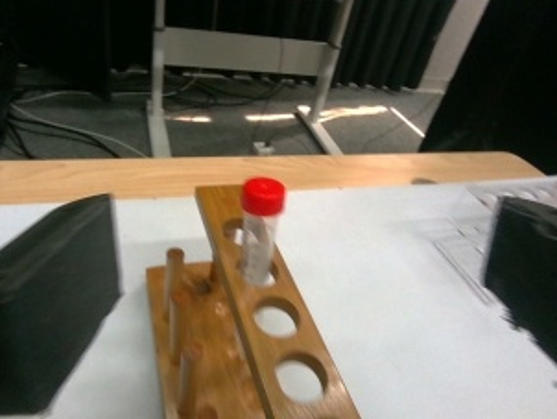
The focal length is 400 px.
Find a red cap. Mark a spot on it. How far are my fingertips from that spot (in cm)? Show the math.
Where the fingertips would meet: at (297, 224), depth ≈ 11.4 cm
Red cap: at (262, 189), depth ≈ 18.7 cm
Forward = object depth − fingertip depth = 18.7 − 11.4 = 7.3 cm
Right of the fingertips ≈ -1.0 cm
Down from the fingertips ≈ -1.2 cm
Distance = √(forward² + right² + down²) = √(7.3² + (-1.0)² + (-1.2)²) = 7.5 cm
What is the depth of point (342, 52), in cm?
230.2
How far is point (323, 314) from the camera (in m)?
0.304
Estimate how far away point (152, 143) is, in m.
1.549
